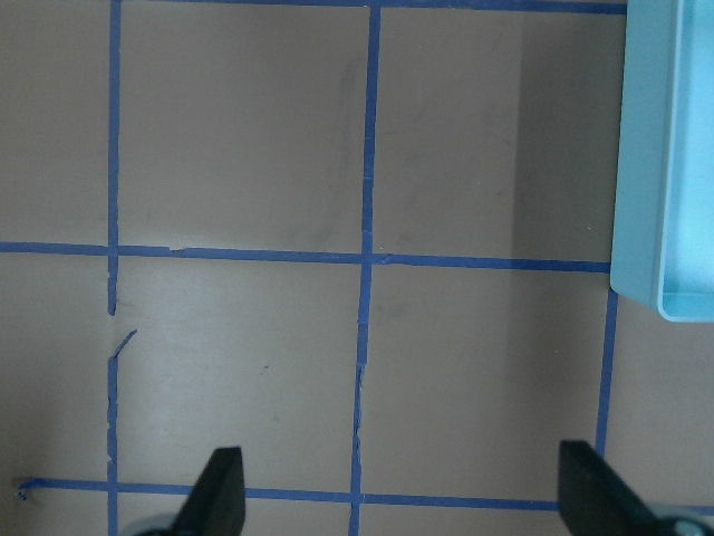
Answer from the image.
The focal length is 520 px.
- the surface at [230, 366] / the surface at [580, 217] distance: 37.1 centimetres.
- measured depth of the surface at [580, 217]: 49.4 centimetres.
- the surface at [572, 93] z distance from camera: 48.4 centimetres.
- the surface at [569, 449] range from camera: 13.9 centimetres.
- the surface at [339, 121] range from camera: 49.0 centimetres.
